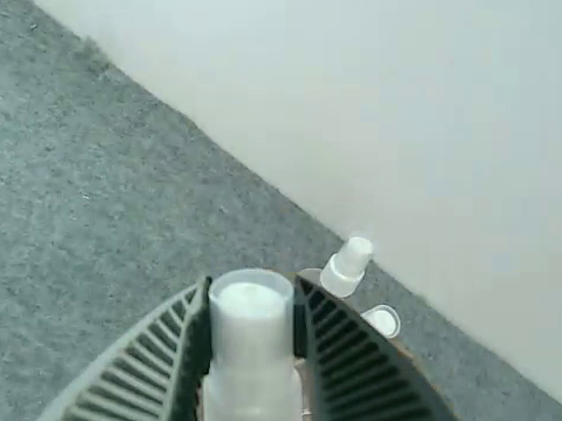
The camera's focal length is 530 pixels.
- Compute the depth difference, the spot at (487, 279) minus the spot at (349, 4). (Unit: centimeters)
= 9
- Compute the depth difference, the spot at (212, 89) minus the spot at (293, 296). (Unit: centimeters)
= 44
- Compute the depth difference, the spot at (483, 150) minus the spot at (285, 387). (Unit: centimeters)
= 37
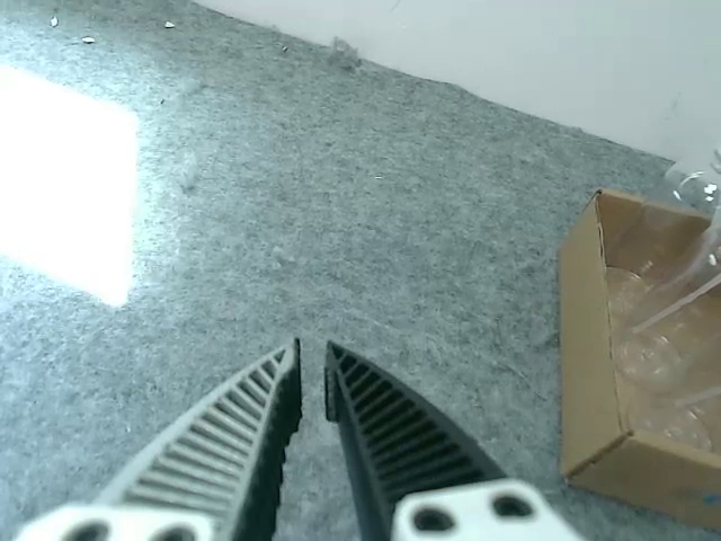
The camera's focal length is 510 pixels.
- Compute the depth difference, the spot at (671, 379) minus the spot at (257, 443). (Unit: centimeters)
= 21
- Compute the depth difference, the spot at (527, 221) minus the spot at (401, 434). (Unit: centimeters)
= 29
